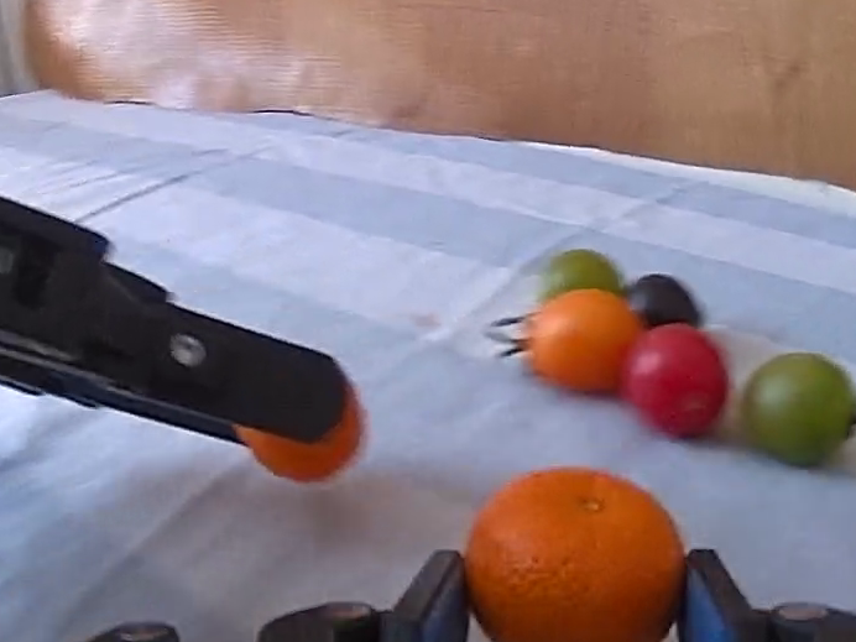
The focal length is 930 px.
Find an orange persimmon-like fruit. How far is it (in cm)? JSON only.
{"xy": [588, 340], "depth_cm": 25.6}
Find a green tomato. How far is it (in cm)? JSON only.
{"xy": [582, 275], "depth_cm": 28.9}
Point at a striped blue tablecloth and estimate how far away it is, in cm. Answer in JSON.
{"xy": [121, 204], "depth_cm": 41.0}
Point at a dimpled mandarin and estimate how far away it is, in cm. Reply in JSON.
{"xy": [575, 569], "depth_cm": 12.6}
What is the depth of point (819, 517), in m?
0.218
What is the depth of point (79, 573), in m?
0.189
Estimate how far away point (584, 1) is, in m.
0.493
